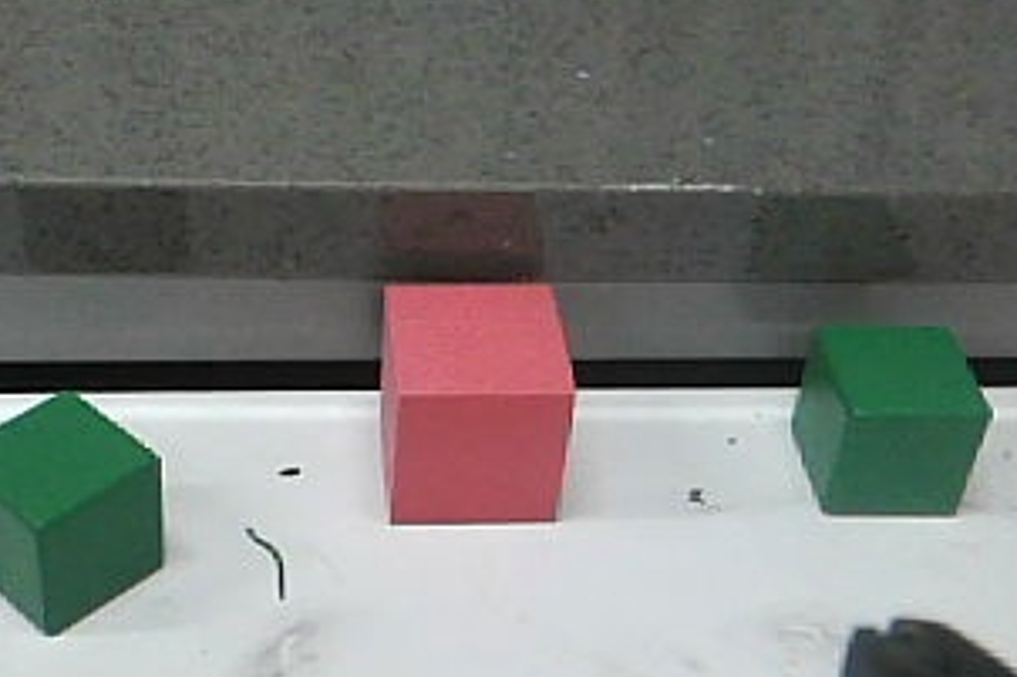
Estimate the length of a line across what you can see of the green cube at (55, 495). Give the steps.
Actual size ≈ 6.4 cm
Endpoints: (12, 423), (114, 594)
Apparent size = √((114 - 12)² + (594 - 423)²) = 199 px
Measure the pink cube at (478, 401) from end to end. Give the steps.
Actual size ≈ 8.1 cm
Endpoints: (478, 287), (478, 520)
Apparent size = 520 - 287 = 233 px
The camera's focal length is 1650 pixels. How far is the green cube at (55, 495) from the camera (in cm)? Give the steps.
Depth = focal length × actual size / apparent size = 1650 × 6.4 / 199 = 53.1 cm
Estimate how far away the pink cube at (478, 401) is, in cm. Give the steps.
Depth = focal length × actual size / apparent size = 1650 × 8.1 / 233 = 57.4 cm
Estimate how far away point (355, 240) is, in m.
0.586
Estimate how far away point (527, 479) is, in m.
0.563
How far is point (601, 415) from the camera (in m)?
0.625
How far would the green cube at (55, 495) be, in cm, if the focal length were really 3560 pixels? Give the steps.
Depth = focal length × actual size / apparent size = 3560 × 6.4 / 199 = 114.5 cm
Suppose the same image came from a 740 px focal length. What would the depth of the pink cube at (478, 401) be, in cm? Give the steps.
Depth = focal length × actual size / apparent size = 740 × 8.1 / 233 = 25.7 cm
